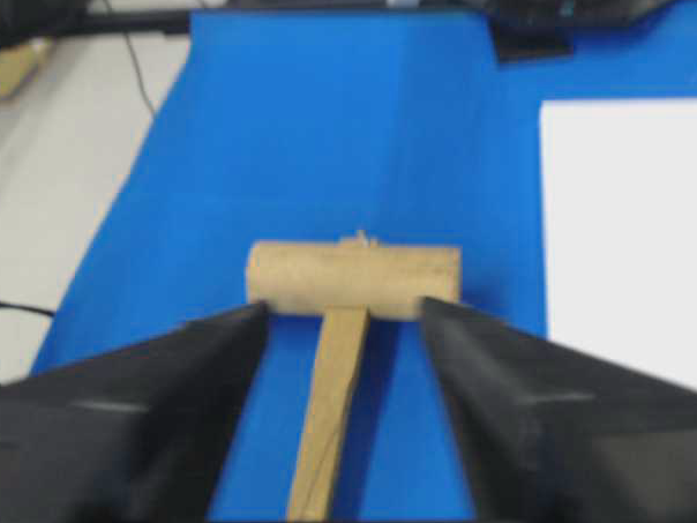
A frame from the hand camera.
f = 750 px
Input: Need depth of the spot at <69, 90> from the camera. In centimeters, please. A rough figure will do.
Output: 166 centimeters
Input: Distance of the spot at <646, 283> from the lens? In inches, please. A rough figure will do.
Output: 16 inches
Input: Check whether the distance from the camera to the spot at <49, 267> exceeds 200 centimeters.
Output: no
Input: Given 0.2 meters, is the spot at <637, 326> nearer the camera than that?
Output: no
